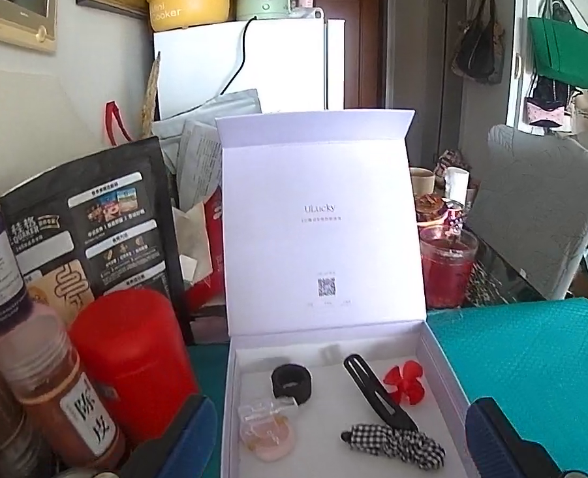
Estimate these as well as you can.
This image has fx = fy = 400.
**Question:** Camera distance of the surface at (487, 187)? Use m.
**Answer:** Close to 1.007 m.

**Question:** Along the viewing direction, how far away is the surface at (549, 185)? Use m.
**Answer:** It's 0.804 m away.

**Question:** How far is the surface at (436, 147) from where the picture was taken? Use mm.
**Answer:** Somewhere near 3118 mm.

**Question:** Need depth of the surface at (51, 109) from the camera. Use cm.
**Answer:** About 52.0 cm.

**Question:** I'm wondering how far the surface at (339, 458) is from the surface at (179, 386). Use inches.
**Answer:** Roughly 6.3 in.

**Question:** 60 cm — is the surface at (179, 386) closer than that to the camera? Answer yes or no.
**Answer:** Yes.

